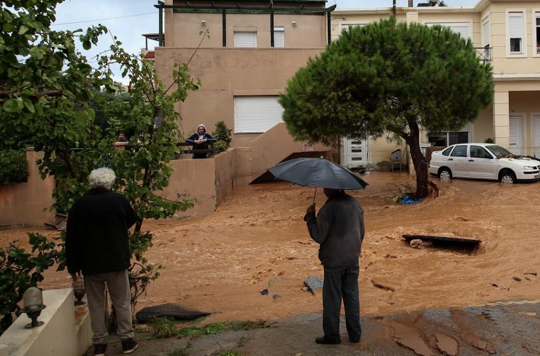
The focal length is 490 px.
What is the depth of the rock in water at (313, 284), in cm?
756.2
